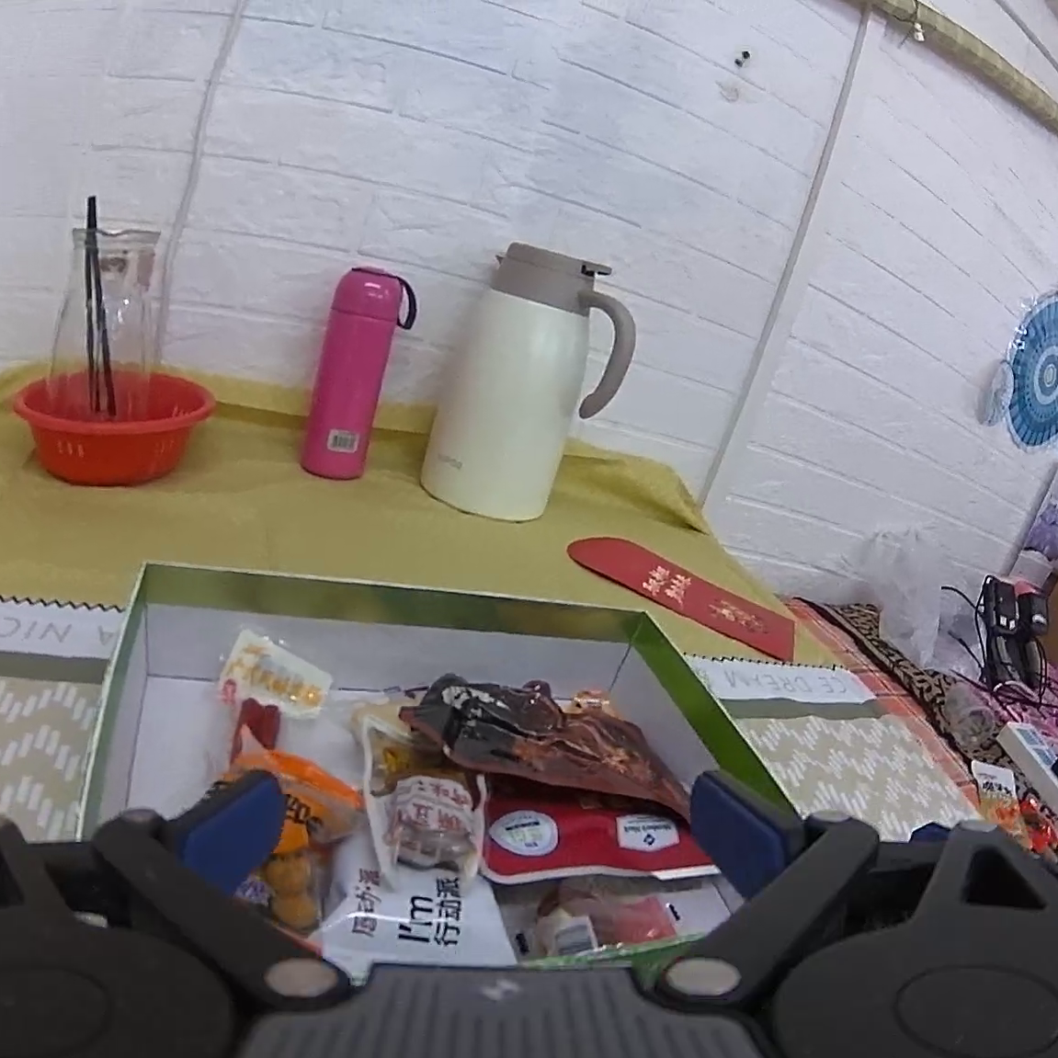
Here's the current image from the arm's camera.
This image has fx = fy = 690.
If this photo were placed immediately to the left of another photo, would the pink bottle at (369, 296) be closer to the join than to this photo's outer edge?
no
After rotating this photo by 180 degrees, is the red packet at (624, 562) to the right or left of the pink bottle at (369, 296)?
left
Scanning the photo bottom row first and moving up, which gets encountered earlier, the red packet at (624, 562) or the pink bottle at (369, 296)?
the red packet
